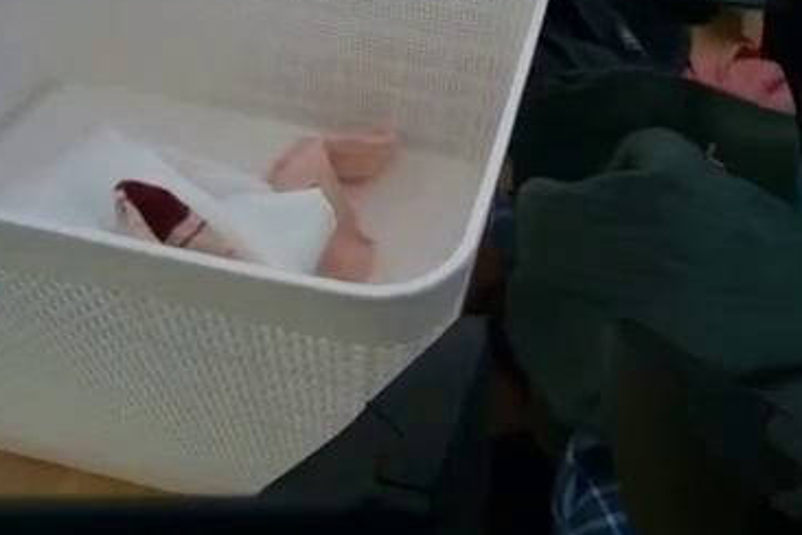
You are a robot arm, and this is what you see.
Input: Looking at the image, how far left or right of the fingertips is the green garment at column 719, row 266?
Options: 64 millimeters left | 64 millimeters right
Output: 64 millimeters right
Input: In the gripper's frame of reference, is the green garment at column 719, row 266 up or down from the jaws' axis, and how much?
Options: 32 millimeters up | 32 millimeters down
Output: 32 millimeters down
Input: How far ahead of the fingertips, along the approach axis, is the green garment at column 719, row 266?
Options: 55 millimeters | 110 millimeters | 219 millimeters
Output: 110 millimeters
